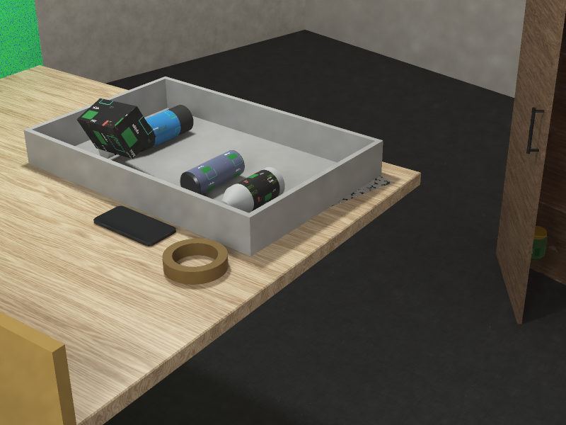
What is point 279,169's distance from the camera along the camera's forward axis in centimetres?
184.1

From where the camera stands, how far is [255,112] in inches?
77.24

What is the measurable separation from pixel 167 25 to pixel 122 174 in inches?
141.94

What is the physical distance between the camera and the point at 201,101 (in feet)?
6.751

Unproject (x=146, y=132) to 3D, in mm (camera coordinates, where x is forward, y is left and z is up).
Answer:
(1759, 262, 153)

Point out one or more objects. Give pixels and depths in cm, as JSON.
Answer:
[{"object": "phone", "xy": [134, 225], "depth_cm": 162.9}, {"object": "can", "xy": [213, 173], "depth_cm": 173.1}]

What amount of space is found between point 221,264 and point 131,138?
0.389 m

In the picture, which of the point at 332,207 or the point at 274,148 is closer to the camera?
the point at 332,207

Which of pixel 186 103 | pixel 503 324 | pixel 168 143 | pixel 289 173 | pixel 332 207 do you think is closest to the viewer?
pixel 332 207

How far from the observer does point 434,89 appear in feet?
16.033

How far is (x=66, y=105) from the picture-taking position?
216.4cm

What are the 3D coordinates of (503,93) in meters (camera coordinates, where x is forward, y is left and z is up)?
(4.816, -1.160, 0.627)

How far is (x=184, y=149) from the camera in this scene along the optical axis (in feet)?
6.340

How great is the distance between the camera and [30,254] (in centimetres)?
155.8

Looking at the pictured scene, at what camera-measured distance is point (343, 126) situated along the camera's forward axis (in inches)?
175.21

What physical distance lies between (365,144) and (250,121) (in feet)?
0.988

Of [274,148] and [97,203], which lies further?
[274,148]

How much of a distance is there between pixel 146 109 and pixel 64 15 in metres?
2.842
